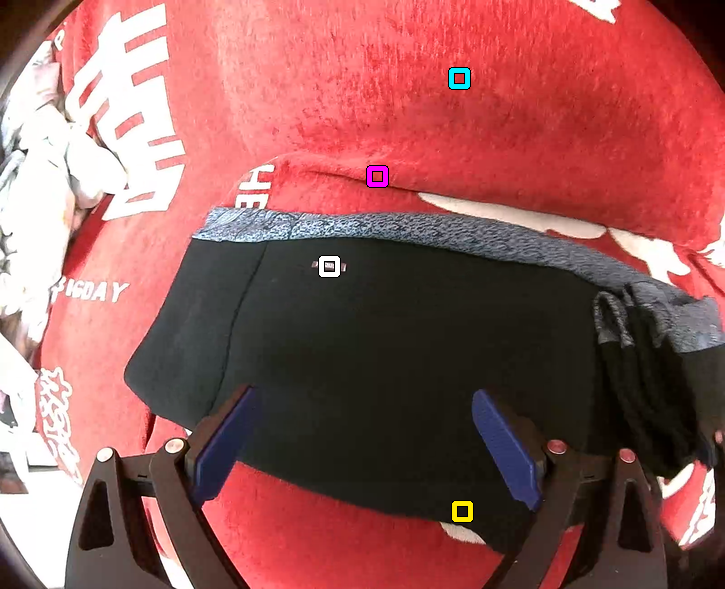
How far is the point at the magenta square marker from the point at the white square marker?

Roughly 106 mm.

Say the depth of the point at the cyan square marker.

Roughly 136 mm.

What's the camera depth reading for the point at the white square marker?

Roughly 175 mm.

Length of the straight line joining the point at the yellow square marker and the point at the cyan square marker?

Roughly 279 mm.

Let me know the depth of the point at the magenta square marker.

Roughly 224 mm.

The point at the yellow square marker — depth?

Roughly 124 mm.

